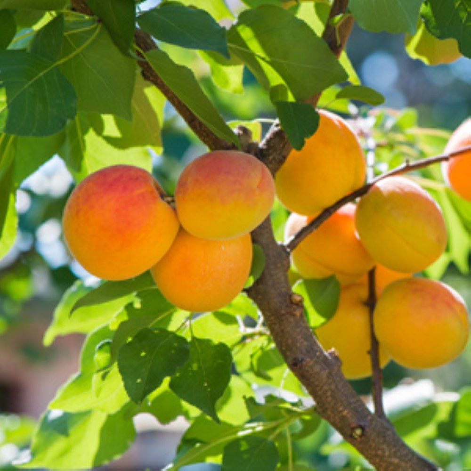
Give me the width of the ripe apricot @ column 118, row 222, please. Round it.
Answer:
roughly 5 cm
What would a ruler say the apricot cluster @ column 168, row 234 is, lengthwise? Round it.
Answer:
roughly 9 cm
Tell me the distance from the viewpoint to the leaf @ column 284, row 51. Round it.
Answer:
roughly 50 cm
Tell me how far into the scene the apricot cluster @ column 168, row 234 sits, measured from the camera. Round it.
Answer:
roughly 48 cm
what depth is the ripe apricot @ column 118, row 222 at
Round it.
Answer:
roughly 47 cm
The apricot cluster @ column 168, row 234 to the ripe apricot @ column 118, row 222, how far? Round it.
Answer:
roughly 2 cm
